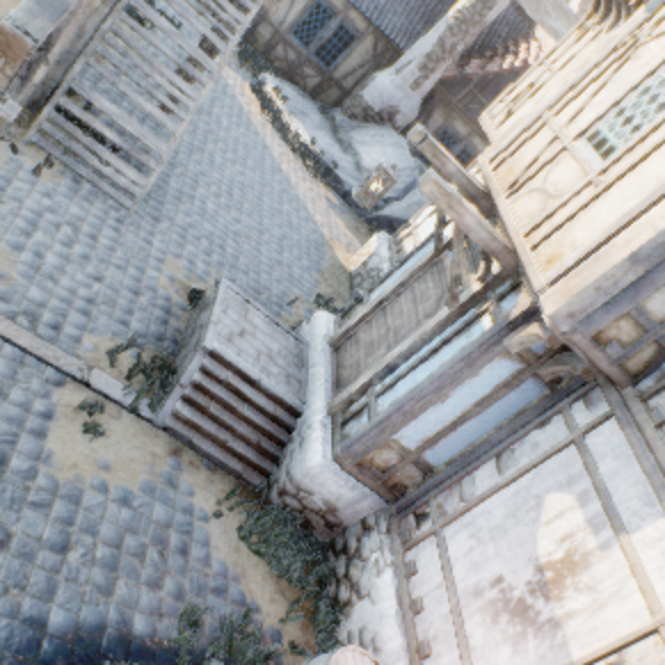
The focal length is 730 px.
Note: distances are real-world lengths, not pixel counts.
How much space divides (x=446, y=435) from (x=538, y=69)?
8.30 m

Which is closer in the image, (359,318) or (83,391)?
(83,391)

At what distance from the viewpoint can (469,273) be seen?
27.6ft

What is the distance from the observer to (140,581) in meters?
6.66

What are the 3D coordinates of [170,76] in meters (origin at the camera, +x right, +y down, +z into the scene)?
(-2.54, -3.98, 11.28)

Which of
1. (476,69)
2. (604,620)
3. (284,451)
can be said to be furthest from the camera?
(476,69)

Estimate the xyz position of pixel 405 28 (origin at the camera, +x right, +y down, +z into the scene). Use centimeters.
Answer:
(202, -857, 2068)

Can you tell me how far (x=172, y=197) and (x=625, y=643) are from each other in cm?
915

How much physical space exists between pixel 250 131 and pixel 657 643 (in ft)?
45.5

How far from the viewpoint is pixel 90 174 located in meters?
10.4

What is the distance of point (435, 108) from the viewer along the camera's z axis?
2155 centimetres

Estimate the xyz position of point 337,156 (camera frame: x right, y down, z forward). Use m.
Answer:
(0.08, -4.58, 19.03)

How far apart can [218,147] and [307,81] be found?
7830 millimetres

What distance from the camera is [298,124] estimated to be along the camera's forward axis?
18878 mm

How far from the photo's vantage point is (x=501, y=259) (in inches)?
305

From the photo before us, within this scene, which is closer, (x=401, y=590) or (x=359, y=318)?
(x=401, y=590)

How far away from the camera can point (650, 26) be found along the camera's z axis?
8.44 metres

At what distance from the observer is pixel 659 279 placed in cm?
637

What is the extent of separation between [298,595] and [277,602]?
361 mm

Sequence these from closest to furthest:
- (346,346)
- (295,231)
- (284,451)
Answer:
1. (284,451)
2. (346,346)
3. (295,231)

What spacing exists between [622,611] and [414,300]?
442 cm

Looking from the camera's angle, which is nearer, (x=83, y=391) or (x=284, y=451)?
(x=83, y=391)

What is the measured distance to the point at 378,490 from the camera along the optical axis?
8.59 m
